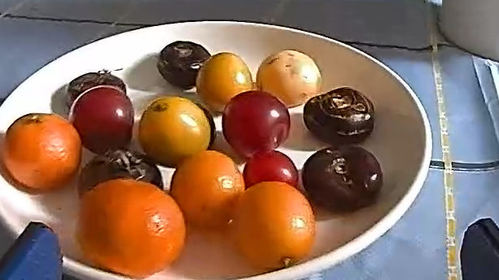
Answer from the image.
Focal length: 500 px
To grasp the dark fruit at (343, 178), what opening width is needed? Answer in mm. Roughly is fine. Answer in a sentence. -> I'd estimate 41 mm.
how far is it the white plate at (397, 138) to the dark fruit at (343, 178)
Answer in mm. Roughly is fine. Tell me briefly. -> 55 mm
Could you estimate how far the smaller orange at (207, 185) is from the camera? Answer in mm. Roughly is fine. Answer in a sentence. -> It's roughly 229 mm from the lens.
